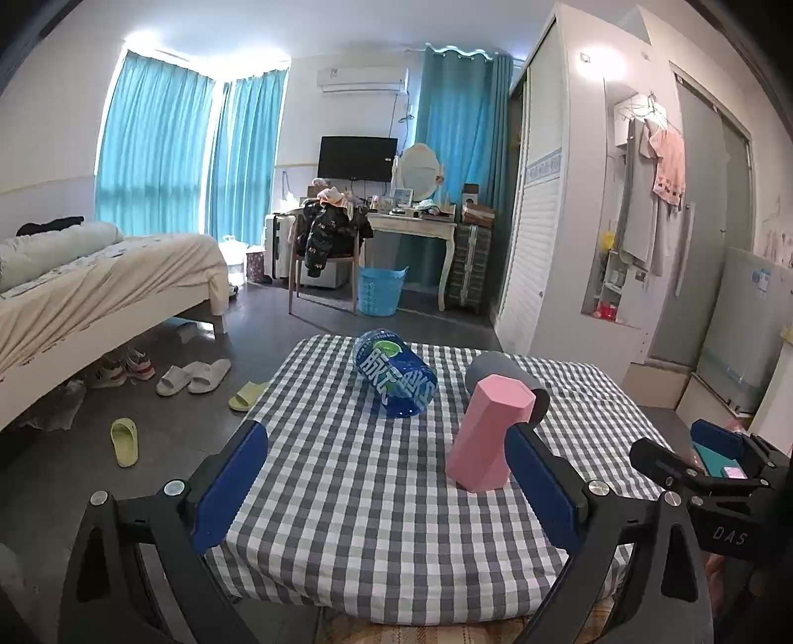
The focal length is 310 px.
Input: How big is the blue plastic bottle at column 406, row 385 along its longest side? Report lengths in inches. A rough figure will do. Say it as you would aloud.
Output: Five inches.
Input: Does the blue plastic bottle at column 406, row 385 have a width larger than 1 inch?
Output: Yes.
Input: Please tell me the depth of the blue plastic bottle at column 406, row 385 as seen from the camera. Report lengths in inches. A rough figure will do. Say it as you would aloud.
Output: Thirteen inches.
